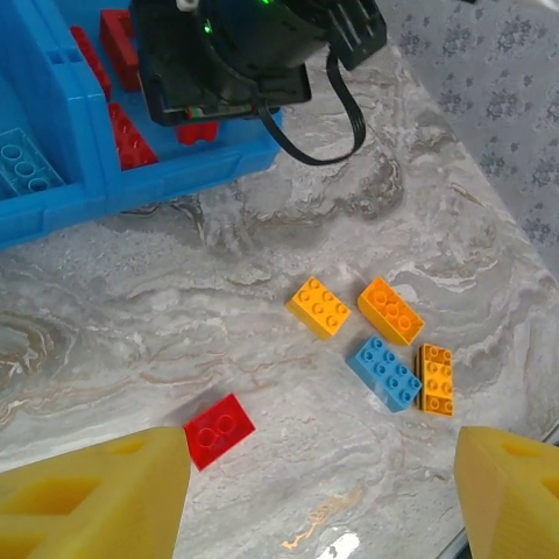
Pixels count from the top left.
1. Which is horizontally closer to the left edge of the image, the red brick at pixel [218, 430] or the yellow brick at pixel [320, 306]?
The red brick.
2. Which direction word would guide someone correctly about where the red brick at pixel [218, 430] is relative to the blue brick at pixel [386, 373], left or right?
Left.
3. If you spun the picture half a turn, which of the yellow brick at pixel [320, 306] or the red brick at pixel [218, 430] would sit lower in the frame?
The yellow brick.
